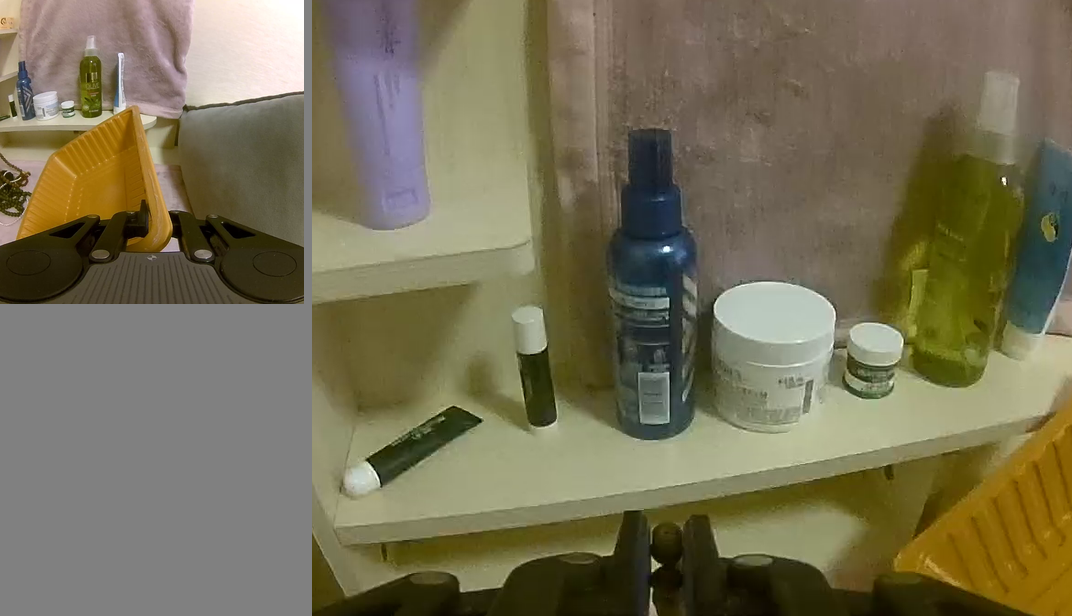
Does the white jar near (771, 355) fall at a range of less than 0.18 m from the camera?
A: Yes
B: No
B: No
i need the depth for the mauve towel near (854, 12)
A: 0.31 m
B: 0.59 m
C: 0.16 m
A: 0.31 m
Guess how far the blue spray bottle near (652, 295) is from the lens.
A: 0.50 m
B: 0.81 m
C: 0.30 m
C: 0.30 m
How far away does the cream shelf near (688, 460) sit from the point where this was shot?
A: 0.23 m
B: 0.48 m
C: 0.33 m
C: 0.33 m
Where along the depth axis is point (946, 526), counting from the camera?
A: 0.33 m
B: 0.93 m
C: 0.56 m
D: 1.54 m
A: 0.33 m
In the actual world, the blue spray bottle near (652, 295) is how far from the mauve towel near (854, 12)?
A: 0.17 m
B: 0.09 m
A: 0.17 m
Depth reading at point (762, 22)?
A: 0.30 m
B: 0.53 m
A: 0.30 m
